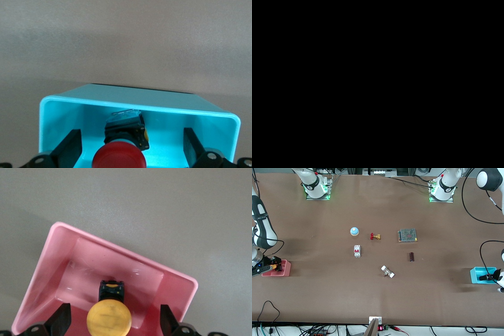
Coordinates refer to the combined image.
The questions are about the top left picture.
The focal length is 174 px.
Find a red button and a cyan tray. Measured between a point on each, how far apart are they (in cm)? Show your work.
Red button: at (120, 154), depth ≈ 11.4 cm
Cyan tray: at (58, 105), depth ≈ 13.7 cm
Difference across the image ≈ 5.9 cm
Depth difference = 13.7 - 11.4 = 2.3 cm
Straight-line distance = √(difference across the image² + depth difference²) = √(5.9² + 2.3²) = 6.3 cm
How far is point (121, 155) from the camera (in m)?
0.113
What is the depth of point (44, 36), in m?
0.182
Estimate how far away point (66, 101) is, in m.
0.120
